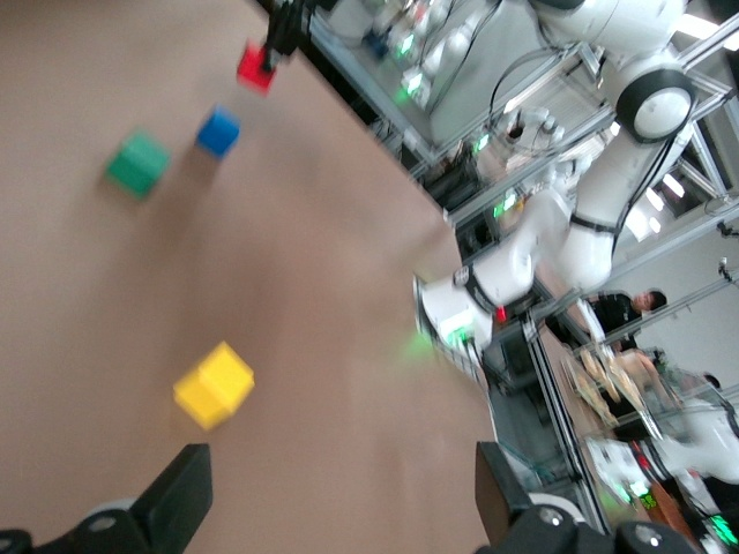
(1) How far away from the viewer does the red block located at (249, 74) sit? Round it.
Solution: Approximately 75 cm.
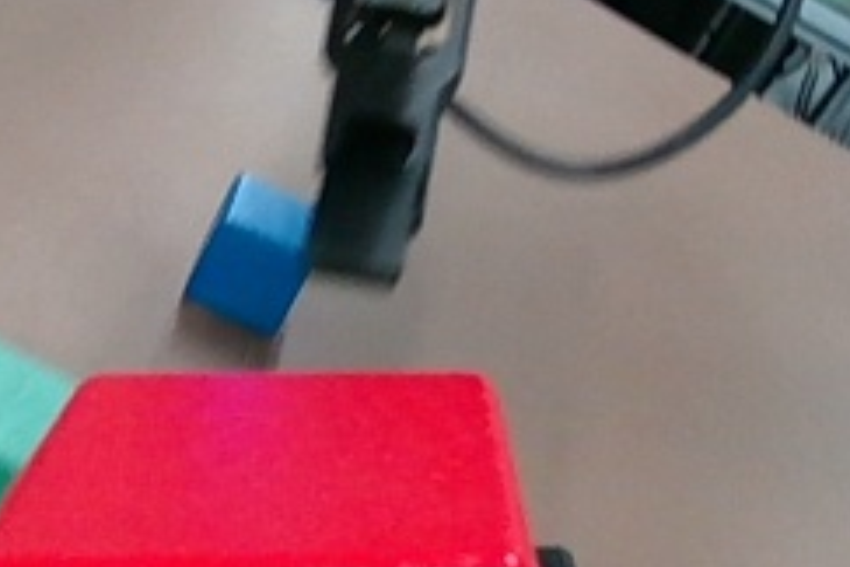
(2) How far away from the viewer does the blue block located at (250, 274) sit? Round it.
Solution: Approximately 65 cm.
